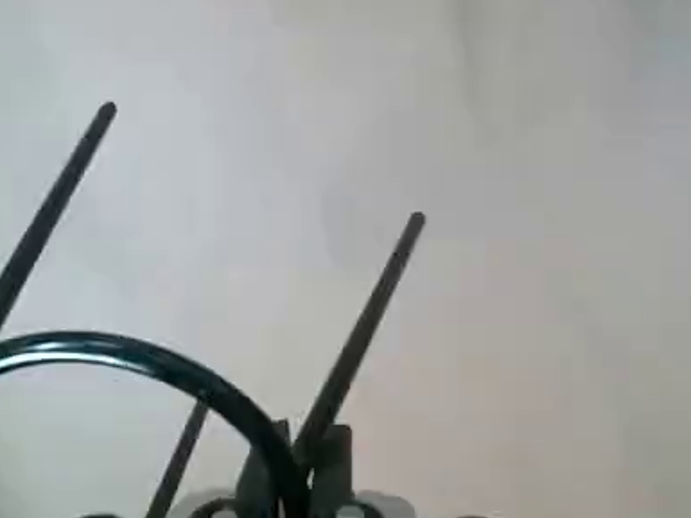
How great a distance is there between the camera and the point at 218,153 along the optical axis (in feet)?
1.028

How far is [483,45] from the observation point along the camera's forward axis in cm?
27.9

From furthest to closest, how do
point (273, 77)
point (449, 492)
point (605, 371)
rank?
point (449, 492)
point (605, 371)
point (273, 77)

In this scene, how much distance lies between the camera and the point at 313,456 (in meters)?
0.137

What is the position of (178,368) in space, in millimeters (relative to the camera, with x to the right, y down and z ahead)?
(-30, 20, 126)

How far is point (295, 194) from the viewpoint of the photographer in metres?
0.318

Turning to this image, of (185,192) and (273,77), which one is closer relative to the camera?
(273,77)

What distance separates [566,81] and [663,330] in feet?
0.424

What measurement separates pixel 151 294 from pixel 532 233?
0.188m

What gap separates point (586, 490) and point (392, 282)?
0.164 meters

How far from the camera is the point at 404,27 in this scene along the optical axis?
279 millimetres

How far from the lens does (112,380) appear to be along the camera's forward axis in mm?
379

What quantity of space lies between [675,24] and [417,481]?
10.21 inches

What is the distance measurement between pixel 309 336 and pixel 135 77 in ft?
0.487

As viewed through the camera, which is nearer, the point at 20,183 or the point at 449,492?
the point at 20,183

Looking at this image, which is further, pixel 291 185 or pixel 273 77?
pixel 291 185

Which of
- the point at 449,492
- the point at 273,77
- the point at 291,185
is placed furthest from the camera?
the point at 449,492

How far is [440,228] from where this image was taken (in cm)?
31.7

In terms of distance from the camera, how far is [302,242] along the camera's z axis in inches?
12.92

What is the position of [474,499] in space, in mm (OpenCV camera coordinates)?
(70, 130, 384)

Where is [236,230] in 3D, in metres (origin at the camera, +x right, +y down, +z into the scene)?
(-0.052, -0.014, 0.330)

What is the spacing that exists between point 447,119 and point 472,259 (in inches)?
2.66

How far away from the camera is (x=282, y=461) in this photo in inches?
5.09
